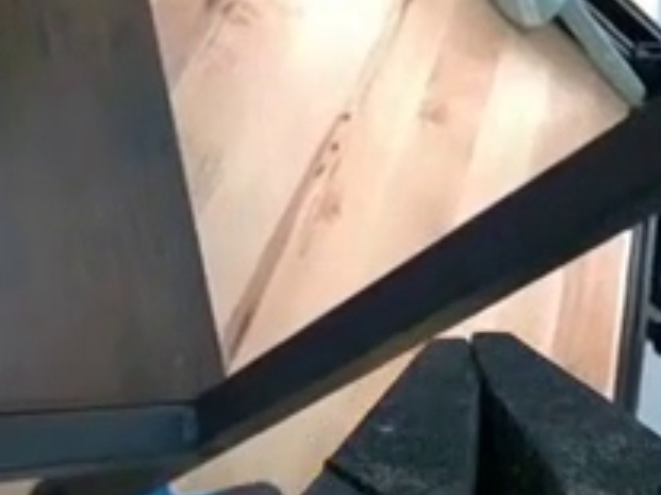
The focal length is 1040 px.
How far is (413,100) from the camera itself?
0.626 metres

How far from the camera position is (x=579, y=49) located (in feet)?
2.529

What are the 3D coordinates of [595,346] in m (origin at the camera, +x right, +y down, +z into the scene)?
(0.162, 0.060, 0.629)

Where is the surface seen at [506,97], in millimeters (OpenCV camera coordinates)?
(118, -101, 686)

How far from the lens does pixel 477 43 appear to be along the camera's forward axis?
693 mm

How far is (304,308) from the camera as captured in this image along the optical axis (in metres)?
0.507

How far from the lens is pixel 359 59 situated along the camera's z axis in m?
0.611

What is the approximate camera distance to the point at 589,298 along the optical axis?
25.40 inches

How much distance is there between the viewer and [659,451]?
76mm

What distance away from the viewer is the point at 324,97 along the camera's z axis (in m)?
0.579

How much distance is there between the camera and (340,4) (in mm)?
622
